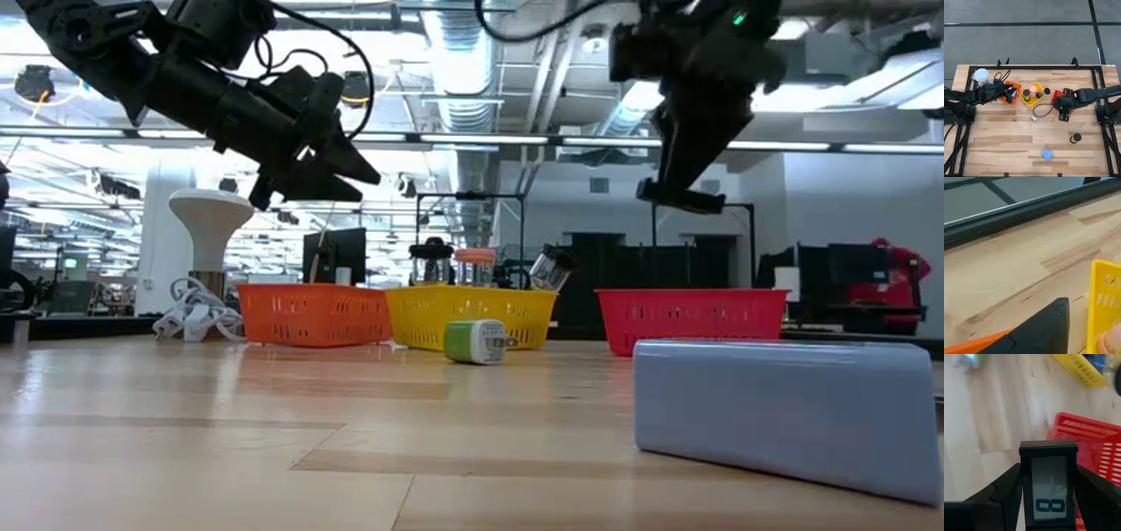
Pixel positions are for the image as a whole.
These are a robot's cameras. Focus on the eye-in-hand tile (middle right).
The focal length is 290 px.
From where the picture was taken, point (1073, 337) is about 0.29 meters away.
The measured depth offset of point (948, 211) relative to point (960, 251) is 1.53 meters.
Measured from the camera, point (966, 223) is 0.37 meters away.
